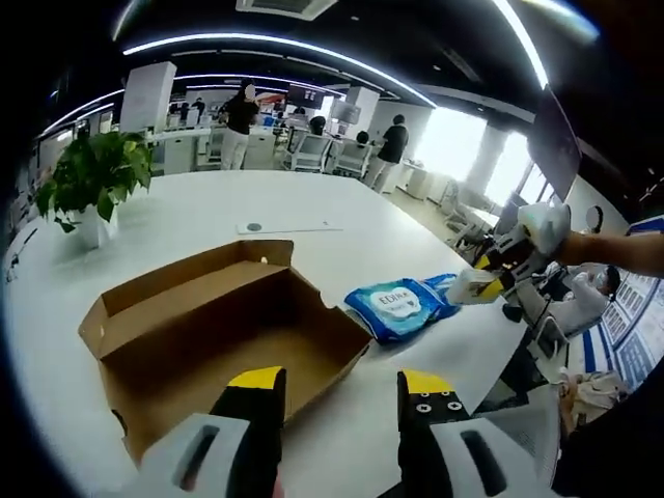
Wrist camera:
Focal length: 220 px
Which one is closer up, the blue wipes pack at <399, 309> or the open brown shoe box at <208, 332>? That's the open brown shoe box.
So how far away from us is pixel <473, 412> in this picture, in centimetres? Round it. The camera is 27 centimetres from pixel <473, 412>.
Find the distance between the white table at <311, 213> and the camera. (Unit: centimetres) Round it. The depth is 68 centimetres.
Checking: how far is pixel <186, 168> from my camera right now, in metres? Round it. Estimated at 2.12 metres.
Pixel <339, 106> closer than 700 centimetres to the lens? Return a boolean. True
